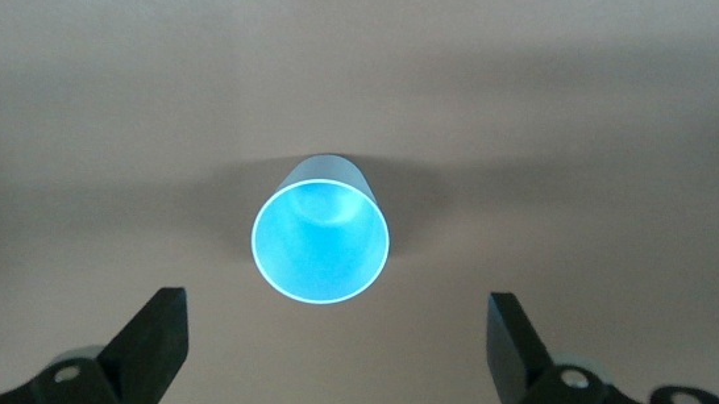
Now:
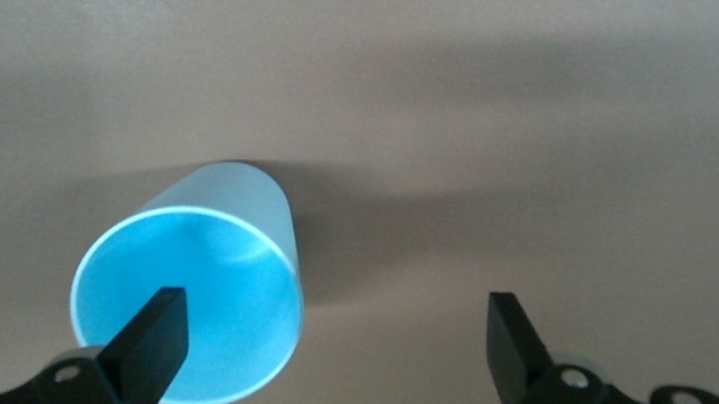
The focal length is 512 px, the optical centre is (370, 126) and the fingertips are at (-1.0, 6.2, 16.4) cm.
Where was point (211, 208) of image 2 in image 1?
[330, 179]
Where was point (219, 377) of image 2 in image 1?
[331, 287]
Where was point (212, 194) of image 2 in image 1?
[326, 171]
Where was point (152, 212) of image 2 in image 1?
[293, 185]
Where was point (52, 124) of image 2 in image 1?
[209, 120]
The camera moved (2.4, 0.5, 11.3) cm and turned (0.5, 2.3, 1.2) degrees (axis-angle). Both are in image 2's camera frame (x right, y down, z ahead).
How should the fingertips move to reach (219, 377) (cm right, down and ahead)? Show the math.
Same point in image 1: (331, 287)
Lens distortion: small
Corrected for the turn = (331, 287) rotated by (-0.5, -2.3, -1.2) degrees = (314, 294)
Shift in x = 314 - 219 = 95 px
Pixels from centre = 314 - 370 = -56 px
Depth = (focal length * move right - pixels from centre * move ahead) / shift = (512 * 2.4 - (-56) * 11.3) / 95 = (1228.8 - (-632.8)) / 95 = 1861.6 / 95 = 19.6 cm
Right of the camera = (x - centre x) * depth / focal length = (219 - 370) * 19.6 / 512 = -5.8 cm
Down from the camera = (y - centre y) * depth / focal length = (377 - 126) * 19.6 / 512 = 9.6 cm
Offset = (right, down, depth) - fingertips = (-5.8, 9.6, 19.6) - (-1.0, 6.2, 16.4) = (-4.8, 3.4, 3.2) cm
Between the fingers? no
